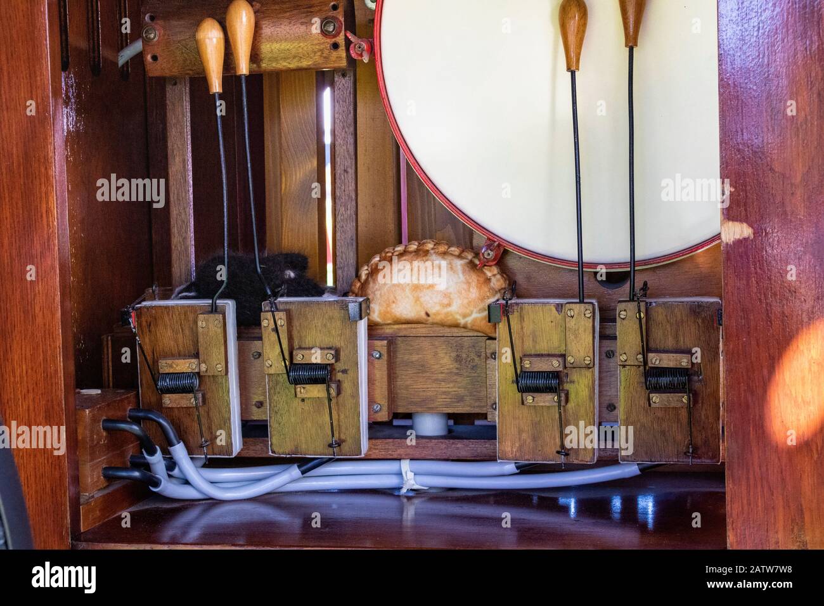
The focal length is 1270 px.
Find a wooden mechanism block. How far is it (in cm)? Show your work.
Pixel: (662, 406)
Opposite edges: (669, 300), (674, 462)
Apparent size = √((674 - 669)² + (462 - 300)²) = 162 px
Physical size ≈ 13.7 cm
Distance = focal length · physical size / apparent size = 1270 · 13.7 / 162 = 107.4 cm
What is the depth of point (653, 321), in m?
1.083
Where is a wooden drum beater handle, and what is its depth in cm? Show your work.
Pixel: (211, 52)
Opposite edges: (208, 17), (215, 92)
Apparent size = √((215 - 208)² + (92 - 17)²) = 75 px
Physical size ≈ 6.7 cm
Distance = focal length · physical size / apparent size = 1270 · 6.7 / 75 = 113.5 cm
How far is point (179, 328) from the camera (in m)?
1.137
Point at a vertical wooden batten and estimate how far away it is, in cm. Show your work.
Pixel: (345, 178)
Opposite edges: (343, 69), (345, 292)
Apparent size = √((345 - 343)² + (292 - 69)²) = 223 px
Physical size ≈ 20.5 cm
Distance = focal length · physical size / apparent size = 1270 · 20.5 / 223 = 116.7 cm
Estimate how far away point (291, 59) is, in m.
1.154
